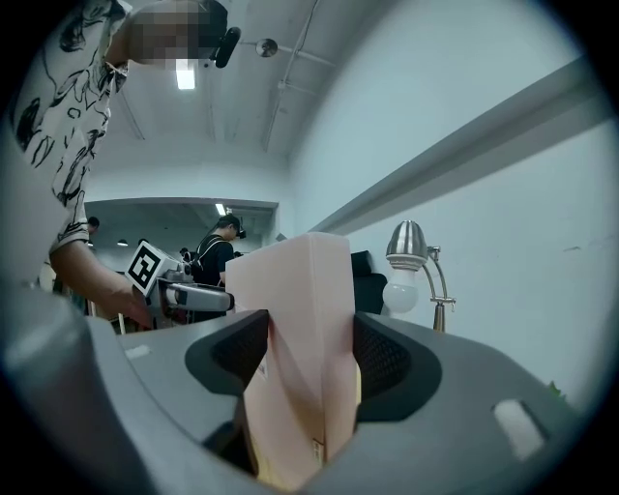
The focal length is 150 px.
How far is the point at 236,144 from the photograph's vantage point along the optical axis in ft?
6.76

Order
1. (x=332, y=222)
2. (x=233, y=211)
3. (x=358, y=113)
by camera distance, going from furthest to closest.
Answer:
(x=233, y=211)
(x=332, y=222)
(x=358, y=113)

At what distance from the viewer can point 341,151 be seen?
98.6 centimetres

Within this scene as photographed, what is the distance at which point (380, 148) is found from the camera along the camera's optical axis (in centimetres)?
66.4

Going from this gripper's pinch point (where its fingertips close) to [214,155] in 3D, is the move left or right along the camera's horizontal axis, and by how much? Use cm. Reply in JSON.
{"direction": "left", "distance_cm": 152.2}

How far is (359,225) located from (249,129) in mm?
2340

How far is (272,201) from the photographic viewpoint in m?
2.17

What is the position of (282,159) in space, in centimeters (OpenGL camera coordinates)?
(-46.8, 150.1, -235.6)

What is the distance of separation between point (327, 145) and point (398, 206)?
0.88 metres

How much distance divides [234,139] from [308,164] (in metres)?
1.60

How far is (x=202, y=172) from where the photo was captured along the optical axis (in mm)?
1807

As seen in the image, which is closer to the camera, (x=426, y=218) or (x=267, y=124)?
(x=426, y=218)

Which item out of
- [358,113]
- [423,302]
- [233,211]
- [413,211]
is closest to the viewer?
[423,302]

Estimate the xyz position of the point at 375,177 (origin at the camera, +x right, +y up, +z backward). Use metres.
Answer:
(0.359, 0.360, -0.714)

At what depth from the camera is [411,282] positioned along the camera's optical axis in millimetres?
161

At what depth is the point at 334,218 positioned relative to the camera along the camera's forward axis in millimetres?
1218

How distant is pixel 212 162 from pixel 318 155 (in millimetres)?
1744

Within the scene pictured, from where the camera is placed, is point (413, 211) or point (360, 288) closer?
point (413, 211)

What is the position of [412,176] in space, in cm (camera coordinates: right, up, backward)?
(53.2, 34.9, -62.6)

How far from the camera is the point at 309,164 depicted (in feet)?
5.06

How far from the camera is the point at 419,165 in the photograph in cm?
54.1

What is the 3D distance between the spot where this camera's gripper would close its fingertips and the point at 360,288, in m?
0.89

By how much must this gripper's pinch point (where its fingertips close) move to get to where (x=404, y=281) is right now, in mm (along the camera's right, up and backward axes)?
(127, 5, -57)

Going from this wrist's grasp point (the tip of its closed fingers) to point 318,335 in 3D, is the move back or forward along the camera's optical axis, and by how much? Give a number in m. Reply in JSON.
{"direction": "back", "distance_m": 0.034}

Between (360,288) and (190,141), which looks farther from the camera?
(190,141)

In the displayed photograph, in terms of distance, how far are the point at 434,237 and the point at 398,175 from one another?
0.35 m

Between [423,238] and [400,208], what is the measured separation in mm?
698
